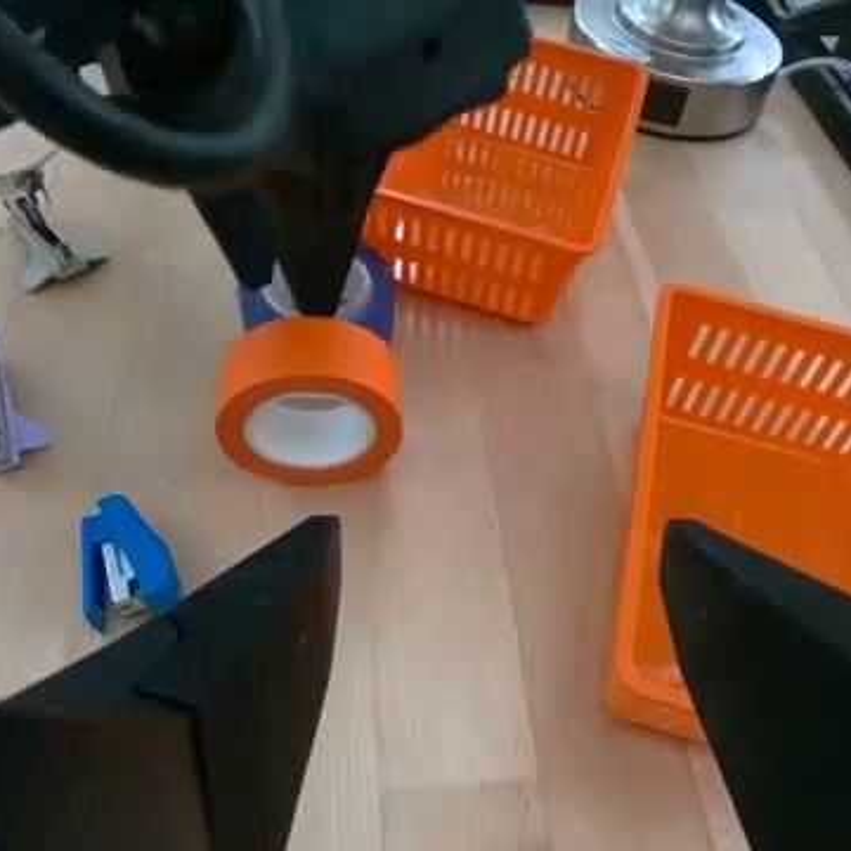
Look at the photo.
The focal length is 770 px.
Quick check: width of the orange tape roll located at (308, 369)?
5.6 centimetres

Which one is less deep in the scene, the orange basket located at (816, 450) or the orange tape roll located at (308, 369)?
the orange tape roll

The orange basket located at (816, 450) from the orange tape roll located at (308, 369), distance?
20.5 centimetres

